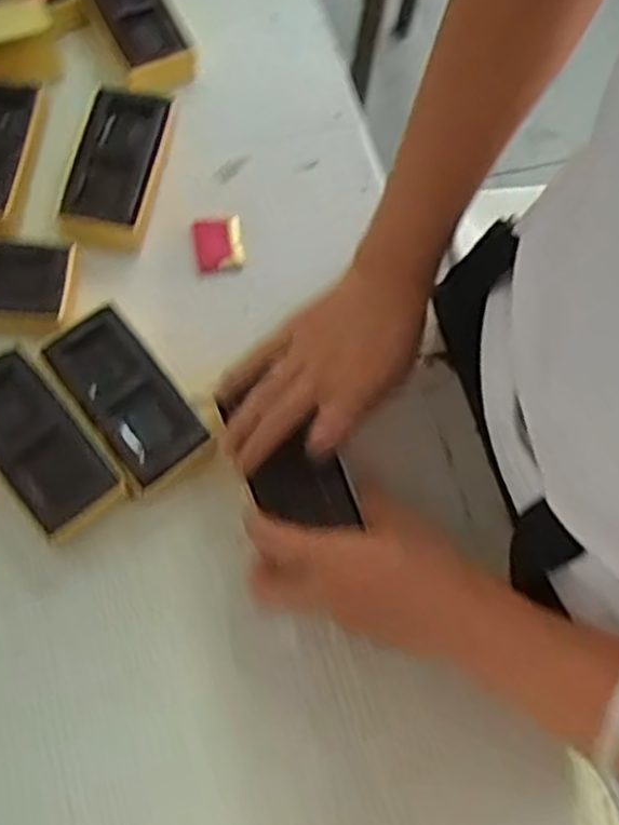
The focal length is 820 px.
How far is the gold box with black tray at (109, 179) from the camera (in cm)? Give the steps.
Endpoints: (139, 92), (93, 246)
Actual size: about 11.2 cm
Size in pixels = sqrt((139 - 93)^2 + (246 - 92)^2) = 161 px
Distance from the camera = focal length * actual size / size in pixels = 820 * 11.2 / 161 = 57.0 cm
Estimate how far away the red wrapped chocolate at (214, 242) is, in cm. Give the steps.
Endpoints: (215, 217), (215, 275)
Actual size: about 4.0 cm
Size in pixels = 275 - 217 = 58 px
Distance from the camera = focal length * actual size / size in pixels = 820 * 4.0 / 58 = 56.6 cm
